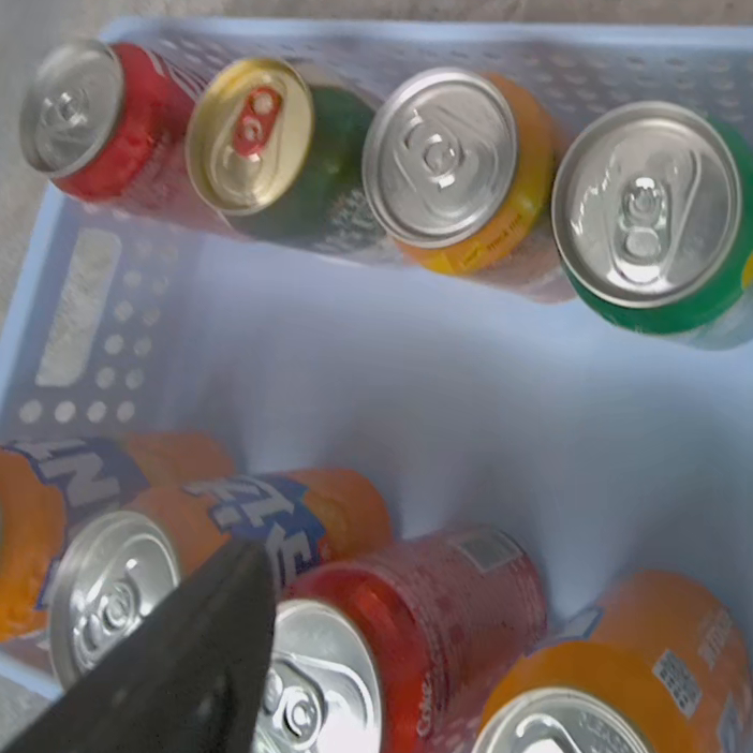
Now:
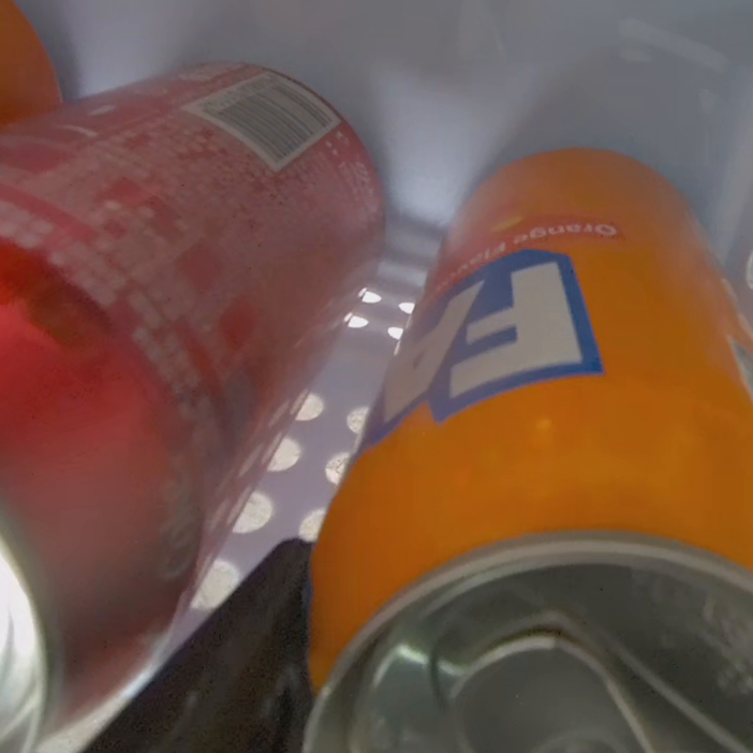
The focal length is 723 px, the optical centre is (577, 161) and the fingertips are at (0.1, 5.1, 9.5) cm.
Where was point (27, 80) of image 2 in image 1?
[380, 533]
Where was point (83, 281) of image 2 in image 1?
[406, 599]
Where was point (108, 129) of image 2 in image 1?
[417, 548]
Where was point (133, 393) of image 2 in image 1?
[417, 646]
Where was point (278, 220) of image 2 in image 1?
[480, 594]
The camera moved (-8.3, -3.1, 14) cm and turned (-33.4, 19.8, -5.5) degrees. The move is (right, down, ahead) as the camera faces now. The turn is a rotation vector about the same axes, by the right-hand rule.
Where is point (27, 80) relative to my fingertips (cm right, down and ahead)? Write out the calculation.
In image 1: (380, 533)
Lens distortion: small, but non-square pixels can throw off triangulation
Estimated depth ≈ 15.5 cm
Right of the camera = (x − centre x) × depth / focal length = (27 − 577) × 15.5 / 723 = -11.8 cm
Down from the camera = (y − centre y) × depth / focal length = (80 − 161) × 15.5 / 723 = -1.7 cm
Offset = (right, down, depth) − fingertips = (-11.8, -1.7, 15.5) − (0.1, 5.1, 9.5) = (-11.9, -6.8, 6.0) cm
Would closing now pinch that exact spot? no
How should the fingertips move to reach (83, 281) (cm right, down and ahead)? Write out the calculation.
In image 1: (406, 599)
Lens distortion: small, but non-square pixels can throw off triangulation
Estimated depth ≈ 8.1 cm
Right of the camera = (x − centre x) × depth / focal length = (83 − 577) × 8.1 / 723 = -5.5 cm
Down from the camera = (y − centre y) × depth / focal length = (281 − 161) × 8.1 / 723 = 1.3 cm
Offset = (right, down, depth) − fingertips = (-5.5, 1.3, 8.1) − (0.1, 5.1, 9.5) = (-5.6, -3.8, -1.4) cm
Would closing now pinch that exact spot? no
